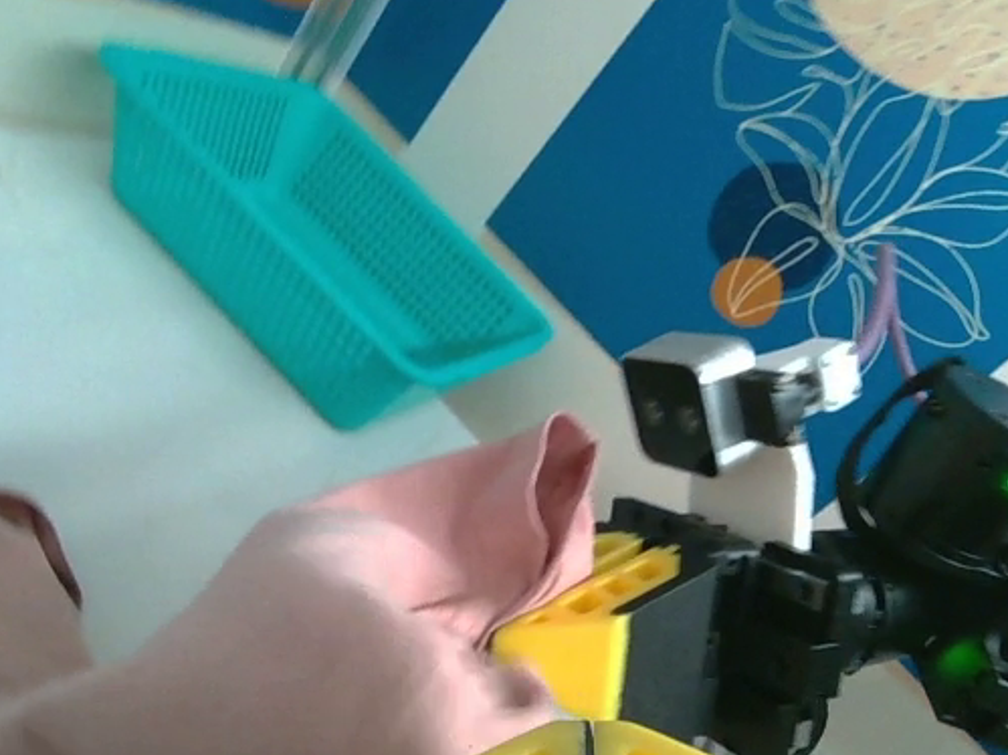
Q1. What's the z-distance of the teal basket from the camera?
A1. 79.4 centimetres

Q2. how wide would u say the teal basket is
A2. 34.9 centimetres

